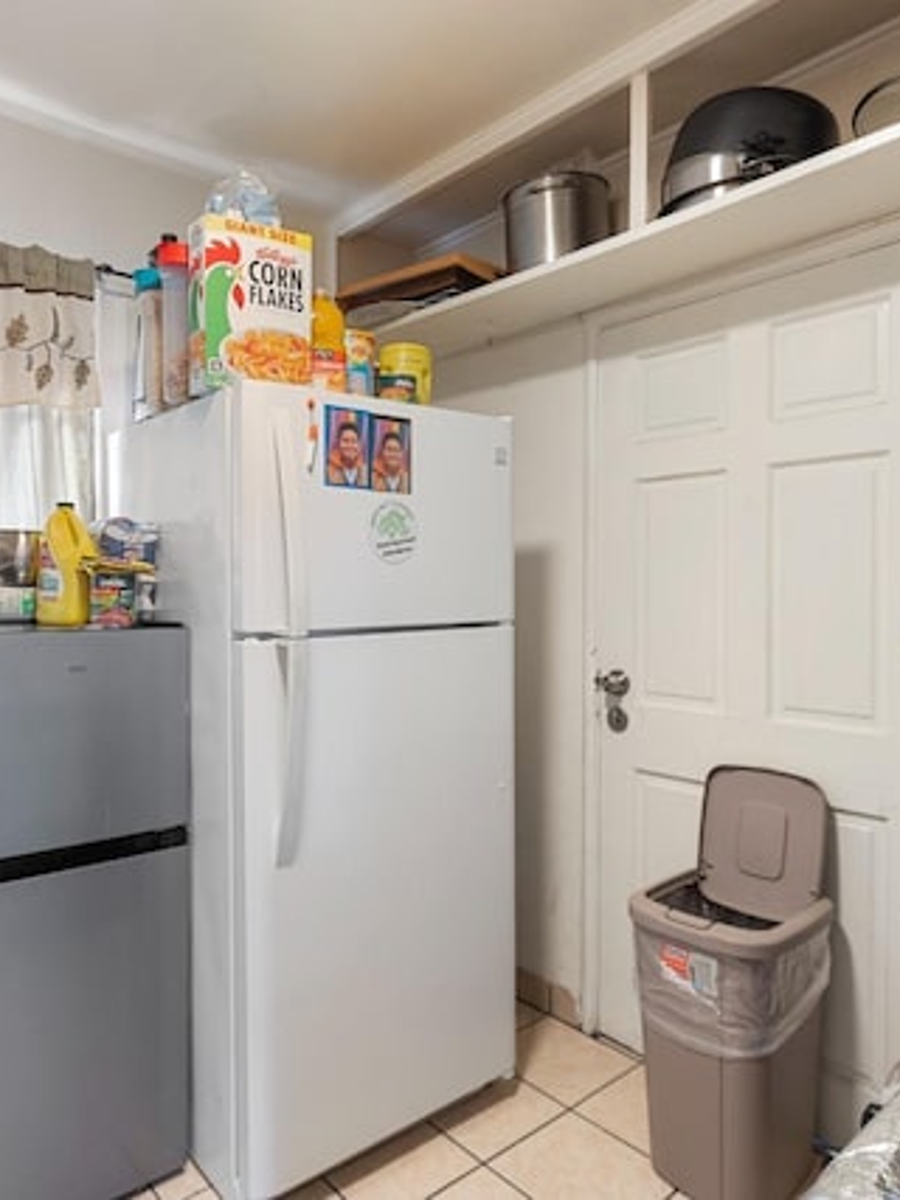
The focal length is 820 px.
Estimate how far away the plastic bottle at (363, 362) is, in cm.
192.2
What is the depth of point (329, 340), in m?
1.890
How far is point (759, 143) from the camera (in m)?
1.671
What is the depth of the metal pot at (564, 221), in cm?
206.8
